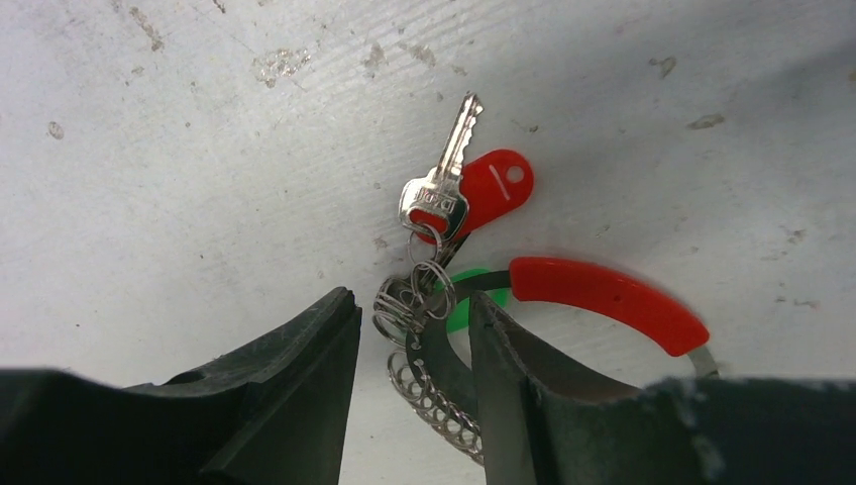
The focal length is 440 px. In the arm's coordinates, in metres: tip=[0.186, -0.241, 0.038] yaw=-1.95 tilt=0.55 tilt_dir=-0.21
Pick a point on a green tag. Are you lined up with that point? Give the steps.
Green tag: pixel (458, 318)
Spot straight below the gripper: (420, 269)
Gap right in the image ~ 0.016 m
Gap up in the image ~ -0.021 m
Image right, in the arm's axes = (cos(yaw), sin(yaw)) = (cos(-1.95), sin(-1.95)) = (-0.370, -0.929)
Image up, in the arm's axes = (-sin(yaw), cos(yaw)) = (0.929, -0.370)
Move = gap right * image right + gap up * image up = 0.016 * (-0.370, -0.929) + (-0.021) * (0.929, -0.370) = (-0.025, -0.007) m
Goal = tip + move = (0.186, -0.241) + (-0.025, -0.007) = (0.161, -0.248) m
Length of the move = sqrt((-0.025)**2 + (-0.007)**2) = 0.026 m
Lined up (within 0.02 m)? 0.026 >= 0.02, so no
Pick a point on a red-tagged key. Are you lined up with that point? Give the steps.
Red-tagged key: pixel (498, 182)
Spot straight below the gripper: (420, 269)
Gap right in the image ~ 0.029 m
Gap up in the image ~ 0.036 m
Image right, in the arm's axes = (cos(yaw), sin(yaw)) = (cos(-1.95), sin(-1.95)) = (-0.370, -0.929)
Image up, in the arm's axes = (-sin(yaw), cos(yaw)) = (0.929, -0.370)
Move = gap right * image right + gap up * image up = 0.029 * (-0.370, -0.929) + 0.036 * (0.929, -0.370) = (0.023, -0.040) m
Goal = tip + move = (0.186, -0.241) + (0.023, -0.040) = (0.209, -0.281) m
Length of the move = sqrt(0.023**2 + (-0.040)**2) = 0.046 m
Lined up (within 0.02 m)? 0.046 >= 0.02, so no
